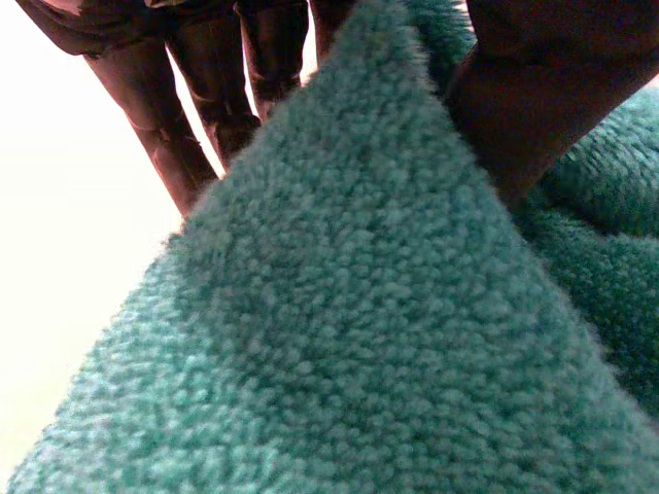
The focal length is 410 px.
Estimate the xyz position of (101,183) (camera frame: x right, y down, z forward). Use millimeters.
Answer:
(-341, -99, 597)

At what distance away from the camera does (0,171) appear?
55.8 cm

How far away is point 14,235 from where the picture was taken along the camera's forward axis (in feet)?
1.810

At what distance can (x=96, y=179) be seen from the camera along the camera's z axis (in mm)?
596

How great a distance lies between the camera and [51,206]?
1.878ft

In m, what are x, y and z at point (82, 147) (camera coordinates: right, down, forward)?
(-0.369, -0.154, 0.598)

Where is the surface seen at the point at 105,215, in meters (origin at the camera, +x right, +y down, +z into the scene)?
(-0.330, -0.051, 0.589)

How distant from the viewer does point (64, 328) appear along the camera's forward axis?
545 mm

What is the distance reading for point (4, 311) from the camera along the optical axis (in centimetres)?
53.0

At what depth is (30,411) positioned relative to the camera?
20.32 inches

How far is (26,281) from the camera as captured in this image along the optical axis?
54.4cm

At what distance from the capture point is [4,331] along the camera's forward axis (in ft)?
1.724
